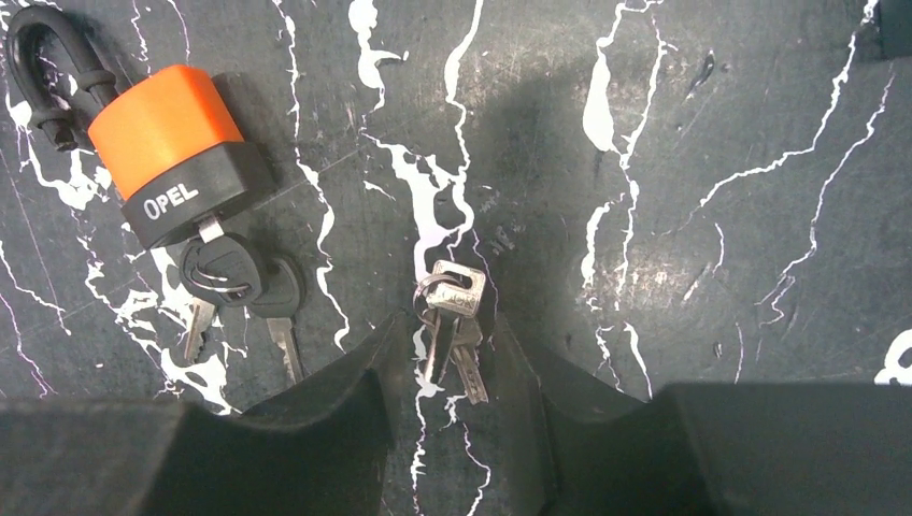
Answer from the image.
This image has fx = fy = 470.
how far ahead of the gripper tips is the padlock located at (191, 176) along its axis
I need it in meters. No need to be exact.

0.02

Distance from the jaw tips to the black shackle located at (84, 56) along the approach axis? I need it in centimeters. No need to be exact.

6

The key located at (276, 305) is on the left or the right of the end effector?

left

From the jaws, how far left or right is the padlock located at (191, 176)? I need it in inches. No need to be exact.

left 3

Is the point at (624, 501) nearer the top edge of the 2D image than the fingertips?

no

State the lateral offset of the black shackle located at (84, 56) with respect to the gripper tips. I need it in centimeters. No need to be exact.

left 11

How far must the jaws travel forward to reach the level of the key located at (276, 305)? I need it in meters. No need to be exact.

0.01

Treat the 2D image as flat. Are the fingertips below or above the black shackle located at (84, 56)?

below

